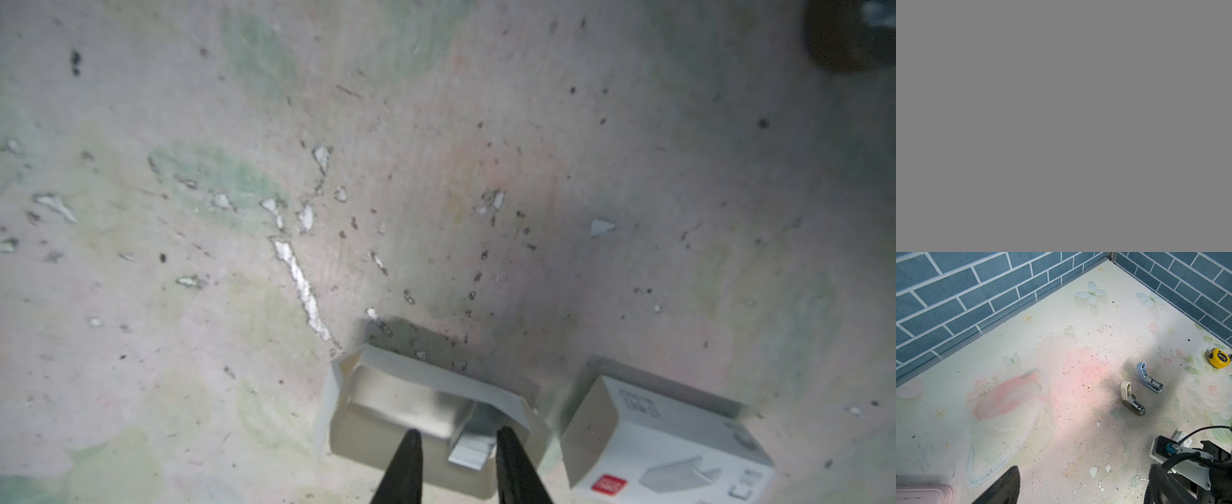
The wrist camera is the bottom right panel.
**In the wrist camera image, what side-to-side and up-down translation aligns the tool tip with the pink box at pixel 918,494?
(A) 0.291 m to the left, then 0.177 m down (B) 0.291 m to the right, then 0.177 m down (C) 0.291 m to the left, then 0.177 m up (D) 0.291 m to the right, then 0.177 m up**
A

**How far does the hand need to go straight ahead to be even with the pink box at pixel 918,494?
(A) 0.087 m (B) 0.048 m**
A

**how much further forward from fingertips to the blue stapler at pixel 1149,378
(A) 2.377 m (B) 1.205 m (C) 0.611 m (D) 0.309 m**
D

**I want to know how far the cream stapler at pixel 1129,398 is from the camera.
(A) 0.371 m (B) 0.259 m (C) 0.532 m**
A

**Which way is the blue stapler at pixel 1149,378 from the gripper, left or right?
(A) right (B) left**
A

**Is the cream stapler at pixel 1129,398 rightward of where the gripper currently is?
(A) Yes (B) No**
A

